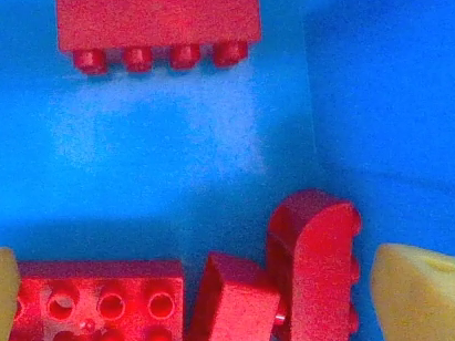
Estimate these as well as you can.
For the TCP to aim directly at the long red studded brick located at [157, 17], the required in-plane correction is 0.4 in to the left and 1.5 in up.
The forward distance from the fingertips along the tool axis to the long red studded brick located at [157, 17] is 2.7 in.
